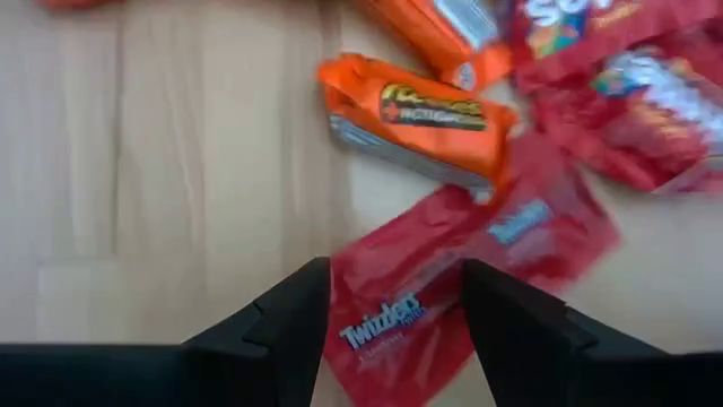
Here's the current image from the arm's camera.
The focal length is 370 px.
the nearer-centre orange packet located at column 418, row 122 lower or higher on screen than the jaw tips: higher
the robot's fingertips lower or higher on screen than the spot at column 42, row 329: higher
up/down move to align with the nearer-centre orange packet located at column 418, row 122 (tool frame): up 4.0 centimetres
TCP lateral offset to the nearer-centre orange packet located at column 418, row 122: right 0.6 centimetres
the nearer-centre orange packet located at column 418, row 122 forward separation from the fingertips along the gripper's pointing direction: 1.9 centimetres
